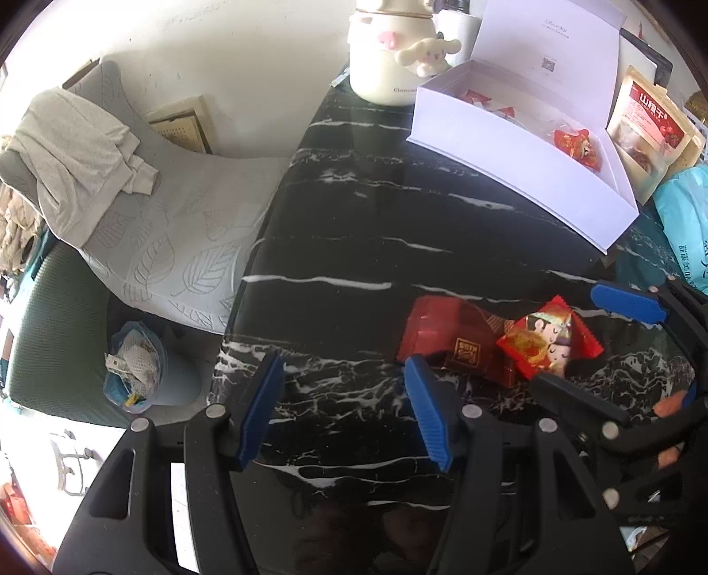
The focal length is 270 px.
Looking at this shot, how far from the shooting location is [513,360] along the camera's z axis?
12.0 centimetres

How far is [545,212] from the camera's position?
179 millimetres

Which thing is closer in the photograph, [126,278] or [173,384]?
[126,278]

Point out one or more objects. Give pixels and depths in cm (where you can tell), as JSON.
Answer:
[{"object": "dark red packet", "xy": [456, 341], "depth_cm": 12.0}, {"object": "snack pouch", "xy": [651, 128]}, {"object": "bright packet", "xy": [547, 341], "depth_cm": 10.9}, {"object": "bin", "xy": [133, 367], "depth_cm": 52.0}, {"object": "teal bag", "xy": [686, 221]}]

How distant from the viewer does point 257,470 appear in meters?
0.107

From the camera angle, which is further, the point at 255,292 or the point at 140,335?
the point at 140,335

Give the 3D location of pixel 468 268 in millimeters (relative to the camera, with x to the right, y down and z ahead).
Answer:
(76, -10, 156)

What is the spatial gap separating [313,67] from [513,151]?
0.531m

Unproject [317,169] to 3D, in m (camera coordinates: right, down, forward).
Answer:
(-0.023, -0.091, 0.203)

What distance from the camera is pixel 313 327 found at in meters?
0.142

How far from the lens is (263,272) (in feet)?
0.524

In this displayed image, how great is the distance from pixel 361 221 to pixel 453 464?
0.487ft

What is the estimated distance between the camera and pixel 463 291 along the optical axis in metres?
0.149

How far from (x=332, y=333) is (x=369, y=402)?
0.134 feet

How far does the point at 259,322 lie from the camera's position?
145mm

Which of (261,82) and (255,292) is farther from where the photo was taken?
(261,82)

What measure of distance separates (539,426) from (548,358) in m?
0.057

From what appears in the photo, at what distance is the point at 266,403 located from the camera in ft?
0.297
